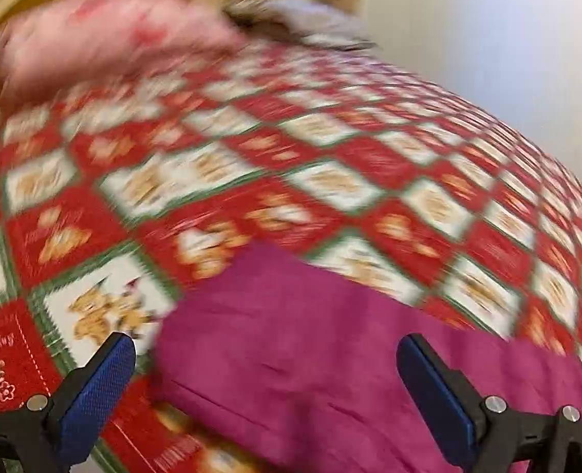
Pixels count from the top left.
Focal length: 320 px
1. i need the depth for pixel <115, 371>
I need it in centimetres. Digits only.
8.1
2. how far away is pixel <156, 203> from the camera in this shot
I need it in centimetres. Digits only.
22.8
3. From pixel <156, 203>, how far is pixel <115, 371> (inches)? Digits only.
6.7
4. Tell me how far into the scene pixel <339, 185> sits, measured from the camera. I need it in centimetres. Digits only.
29.8
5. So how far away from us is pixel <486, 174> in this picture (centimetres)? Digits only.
42.7
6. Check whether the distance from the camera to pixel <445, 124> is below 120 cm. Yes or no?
Yes.
